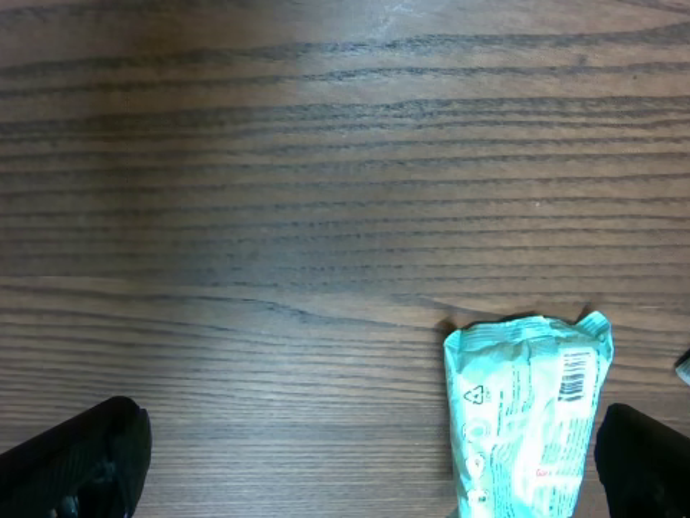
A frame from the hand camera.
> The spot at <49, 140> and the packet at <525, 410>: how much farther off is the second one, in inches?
1.8 inches
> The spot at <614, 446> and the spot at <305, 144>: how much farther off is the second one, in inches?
3.1 inches
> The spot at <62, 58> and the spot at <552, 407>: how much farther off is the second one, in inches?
2.3 inches
